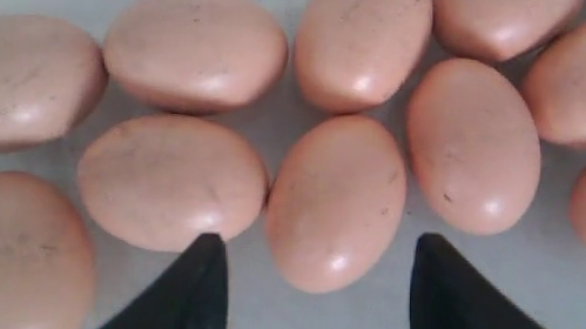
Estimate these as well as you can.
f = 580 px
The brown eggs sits 1.8 inches from the gripper's fingertips.
